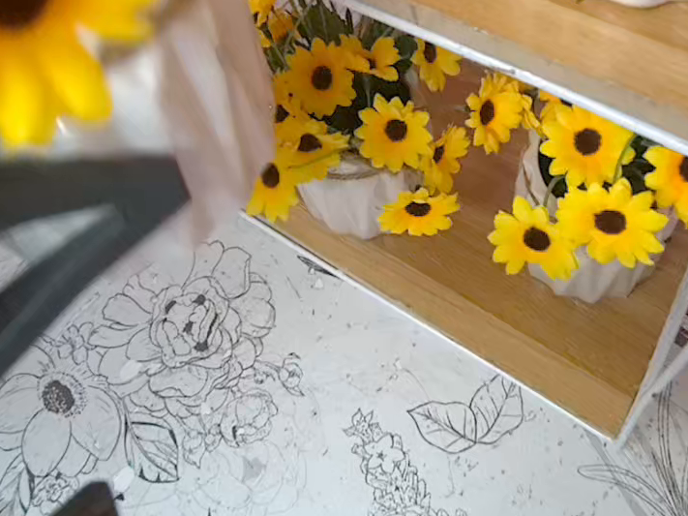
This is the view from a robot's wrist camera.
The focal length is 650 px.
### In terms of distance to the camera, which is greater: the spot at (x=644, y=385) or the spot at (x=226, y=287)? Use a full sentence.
Ranking the spot at (x=644, y=385) and the spot at (x=226, y=287) by depth, the farther comes out as the spot at (x=226, y=287).

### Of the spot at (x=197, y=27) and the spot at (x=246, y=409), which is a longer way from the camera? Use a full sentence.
Between the spot at (x=197, y=27) and the spot at (x=246, y=409), the greater distance from the camera belongs to the spot at (x=246, y=409).

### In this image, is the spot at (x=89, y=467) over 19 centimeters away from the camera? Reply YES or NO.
YES

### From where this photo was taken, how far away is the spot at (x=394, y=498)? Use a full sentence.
The depth at the spot at (x=394, y=498) is 37.5 centimeters.

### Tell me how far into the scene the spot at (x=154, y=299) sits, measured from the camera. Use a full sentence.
The depth of the spot at (x=154, y=299) is 45.3 centimeters.

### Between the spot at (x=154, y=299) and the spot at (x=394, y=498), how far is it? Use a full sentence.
The segment joining the spot at (x=394, y=498) and the spot at (x=154, y=299) has a length of 19.4 centimeters.

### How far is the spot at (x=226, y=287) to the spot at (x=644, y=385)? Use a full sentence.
The distance separating the spot at (x=226, y=287) and the spot at (x=644, y=385) is roughly 26.1 centimeters.

